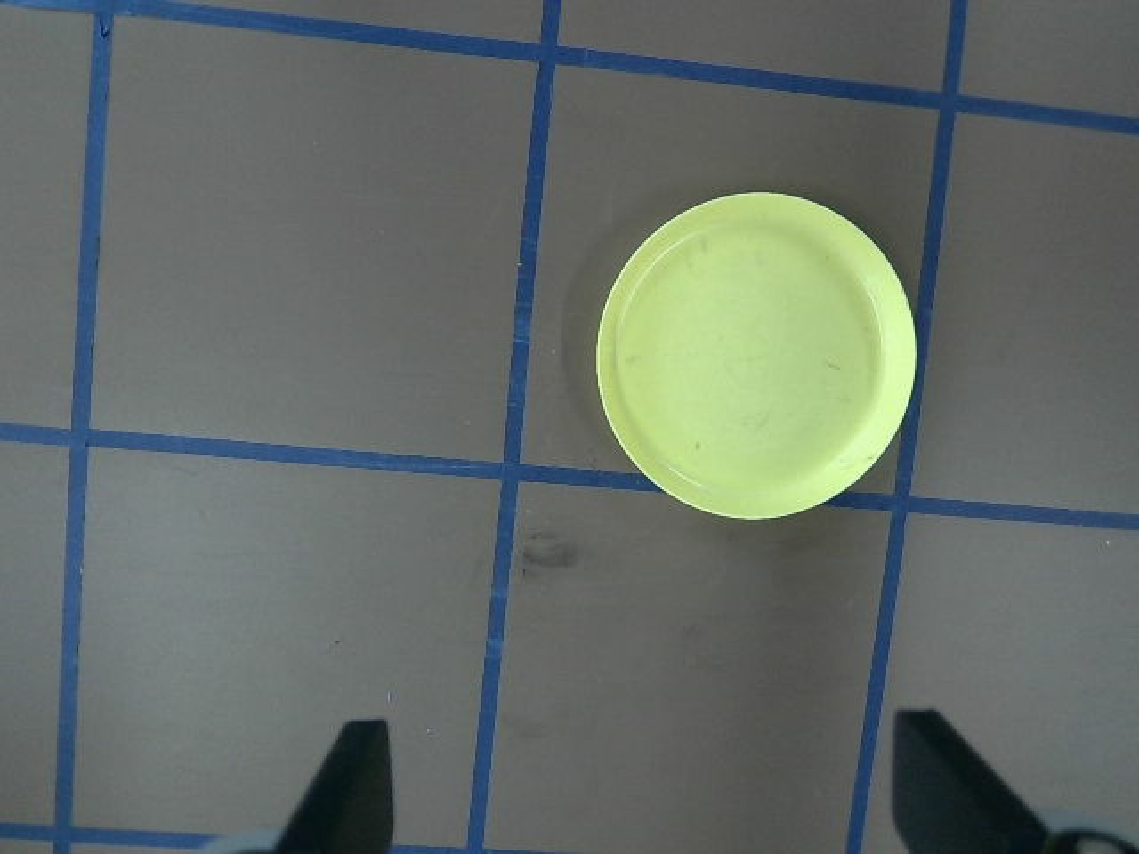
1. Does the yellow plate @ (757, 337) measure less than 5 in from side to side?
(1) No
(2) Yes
(1)
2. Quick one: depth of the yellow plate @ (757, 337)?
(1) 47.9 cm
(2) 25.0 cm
(1)
